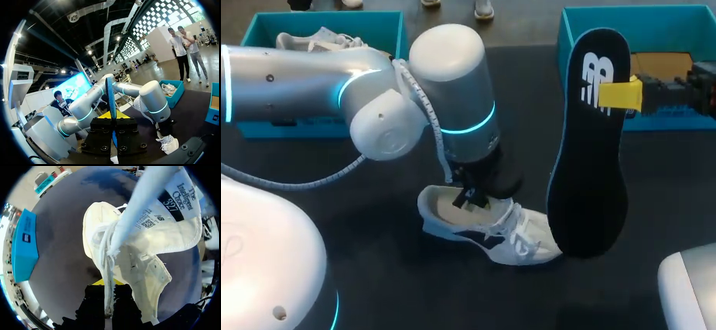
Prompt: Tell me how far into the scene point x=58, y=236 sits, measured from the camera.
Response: approximately 21.0 cm

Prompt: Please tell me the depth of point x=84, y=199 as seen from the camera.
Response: approximately 21.8 cm

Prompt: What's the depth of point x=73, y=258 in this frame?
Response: approximately 19.4 cm

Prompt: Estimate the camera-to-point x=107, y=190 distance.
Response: approximately 21.2 cm

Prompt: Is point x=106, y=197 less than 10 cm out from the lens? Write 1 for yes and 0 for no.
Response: 0

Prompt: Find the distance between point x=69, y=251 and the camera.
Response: approximately 19.8 cm

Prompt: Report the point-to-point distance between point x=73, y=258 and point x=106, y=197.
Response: approximately 23.1 cm

